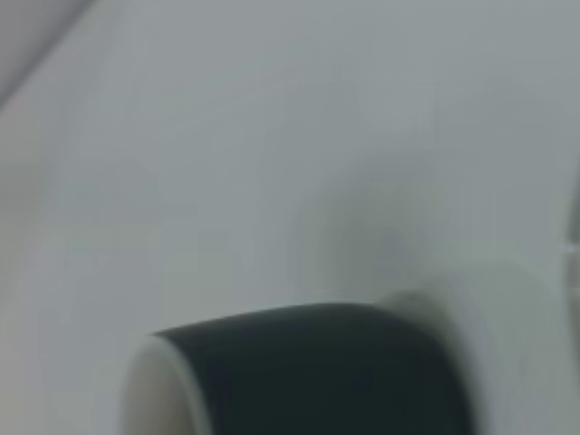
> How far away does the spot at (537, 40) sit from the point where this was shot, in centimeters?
37.5
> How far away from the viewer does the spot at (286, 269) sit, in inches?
20.1
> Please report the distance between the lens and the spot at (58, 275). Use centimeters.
76.0
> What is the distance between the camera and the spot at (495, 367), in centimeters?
39.3
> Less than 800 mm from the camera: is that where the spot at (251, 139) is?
yes
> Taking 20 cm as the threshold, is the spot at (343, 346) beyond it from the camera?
yes
